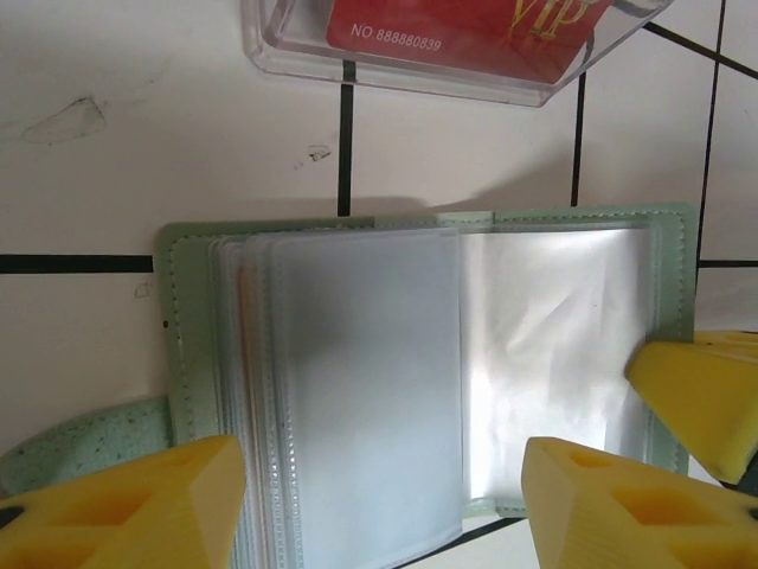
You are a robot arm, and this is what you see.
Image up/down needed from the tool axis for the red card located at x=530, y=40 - Up
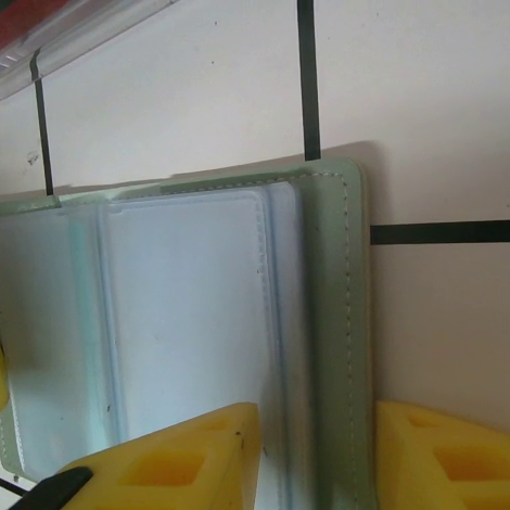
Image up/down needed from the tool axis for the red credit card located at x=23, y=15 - Up
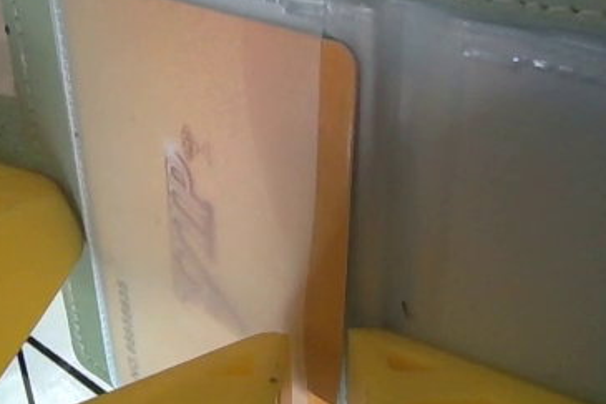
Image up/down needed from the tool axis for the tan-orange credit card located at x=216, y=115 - Up
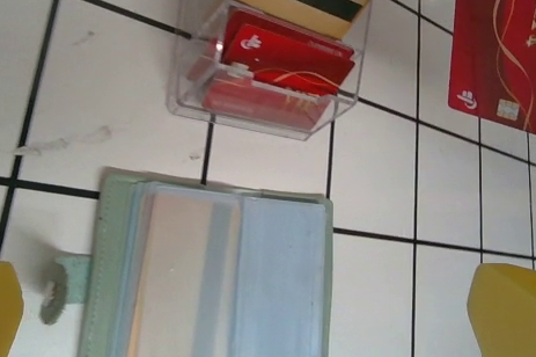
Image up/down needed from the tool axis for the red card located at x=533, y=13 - Up
